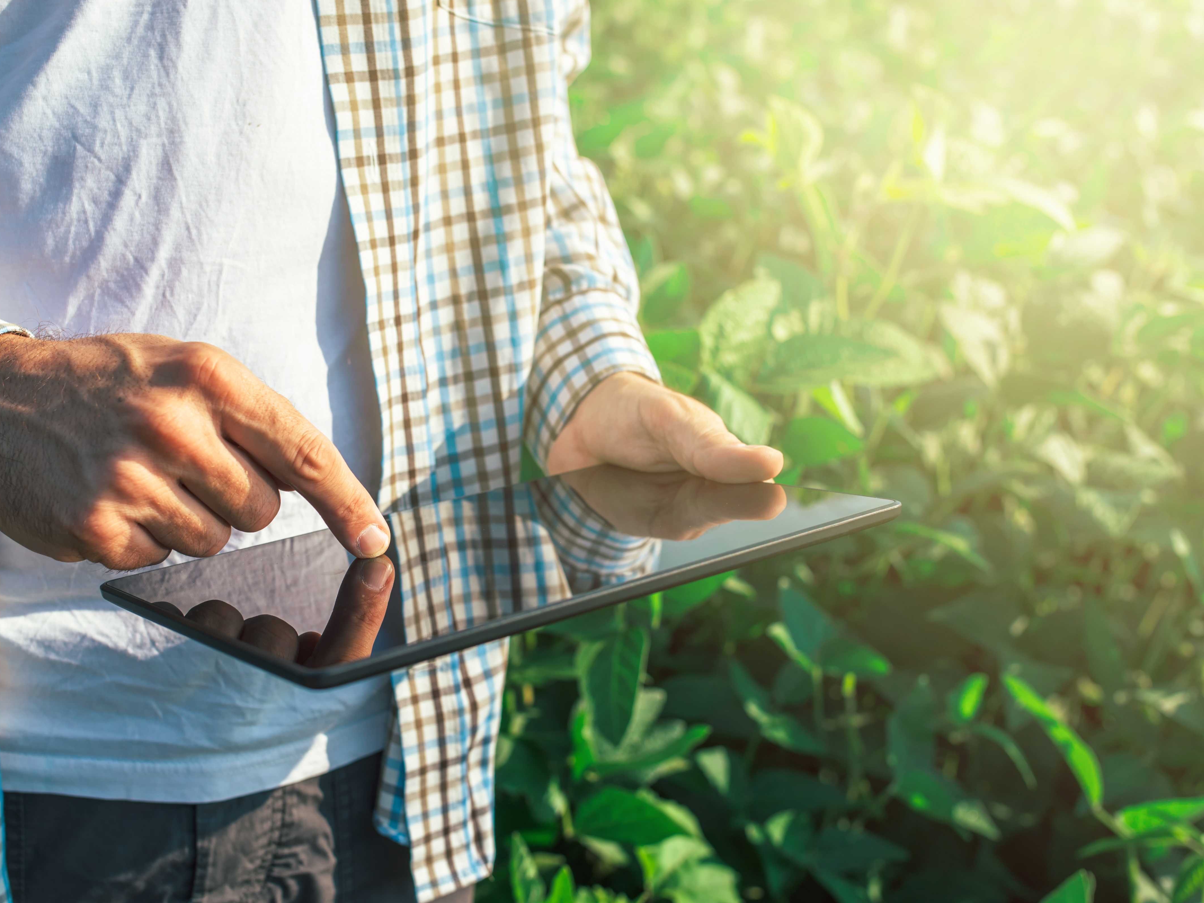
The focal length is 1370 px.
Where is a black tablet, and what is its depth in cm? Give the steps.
Pixel: (483, 571)
Opposite edges: (115, 601), (893, 504)
Span in the image = sqrt((893 - 115)^2 + (601 - 504)^2) = 784 px
True span ≈ 28.6 cm
Depth = focal length * true span / span in the image = 1370 * 28.6 / 784 = 50.0 cm
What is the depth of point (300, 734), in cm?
59.6
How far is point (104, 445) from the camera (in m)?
0.433
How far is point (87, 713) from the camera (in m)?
0.562
